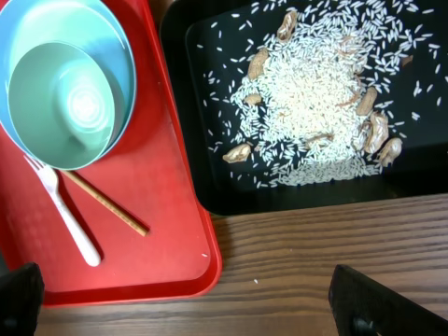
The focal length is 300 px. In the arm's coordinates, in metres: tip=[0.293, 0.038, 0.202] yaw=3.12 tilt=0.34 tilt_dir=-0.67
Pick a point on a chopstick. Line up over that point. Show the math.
Chopstick: pixel (77, 180)
Where the gripper would land: (246, 157)
Offset right in the image ≈ -0.191 m
Offset up in the image ≈ -0.038 m
Image right, in the arm's axes = (cos(yaw), sin(yaw)) = (cos(3.12), sin(3.12)) = (-1.000, 0.022)
Image up, in the arm's axes = (-sin(yaw), cos(yaw)) = (-0.022, -1.000)
Move = offset right * image right + offset up * image up = -0.191 * (-1.000, 0.022) + (-0.038) * (-0.022, -1.000) = (0.192, 0.034) m
Target = tip + move = (0.293, 0.038) + (0.192, 0.034) = (0.485, 0.072) m
Length of the move = sqrt(0.192^2 + 0.034^2) = 0.195 m
Lined up to begin with (within 0.02 m)? 0.195 >= 0.02, so no
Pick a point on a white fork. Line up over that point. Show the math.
White fork: pixel (49, 176)
Where the gripper would land: (246, 157)
Offset right in the image ≈ -0.232 m
Offset up in the image ≈ -0.037 m
Image right, in the arm's axes = (cos(yaw), sin(yaw)) = (cos(3.12), sin(3.12)) = (-1.000, 0.022)
Image up, in the arm's axes = (-sin(yaw), cos(yaw)) = (-0.022, -1.000)
Move = offset right * image right + offset up * image up = -0.232 * (-1.000, 0.022) + (-0.037) * (-0.022, -1.000) = (0.233, 0.032) m
Target = tip + move = (0.293, 0.038) + (0.233, 0.032) = (0.526, 0.070) m
Length of the move = sqrt(0.233^2 + 0.032^2) = 0.235 m
Lined up to begin with (within 0.02 m)? 0.235 >= 0.02, so no
